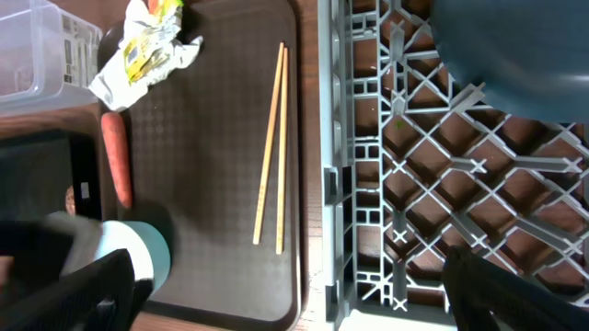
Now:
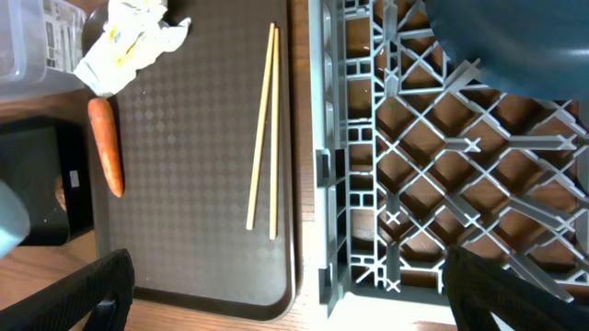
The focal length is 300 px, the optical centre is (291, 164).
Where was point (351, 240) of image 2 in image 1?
[357, 257]
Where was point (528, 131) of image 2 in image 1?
[534, 152]
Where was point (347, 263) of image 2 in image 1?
[353, 280]
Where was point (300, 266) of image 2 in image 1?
[306, 281]
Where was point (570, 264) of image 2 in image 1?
[578, 285]
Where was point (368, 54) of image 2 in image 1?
[375, 74]
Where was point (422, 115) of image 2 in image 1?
[428, 134]
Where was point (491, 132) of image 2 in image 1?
[497, 152]
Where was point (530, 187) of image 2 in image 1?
[537, 207]
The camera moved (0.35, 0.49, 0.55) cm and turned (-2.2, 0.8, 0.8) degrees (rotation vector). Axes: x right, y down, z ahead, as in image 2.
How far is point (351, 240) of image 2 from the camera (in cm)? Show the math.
Same point in image 1: (357, 257)
Lens distortion: small
Corrected for the turn = (357, 257) rotated by (2.2, -0.8, -0.8) degrees = (353, 243)
Shift in y = 243 − 240 = 3 px, too small to triangulate
Depth by eye ≈ 31.7 cm
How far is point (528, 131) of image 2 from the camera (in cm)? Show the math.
Same point in image 1: (534, 152)
Lens distortion: small
Corrected for the turn = (534, 152) rotated by (2.2, -0.8, -0.8) degrees = (527, 137)
Shift in y = 137 − 131 = 6 px, too small to triangulate
Depth by eye ≈ 25.8 cm
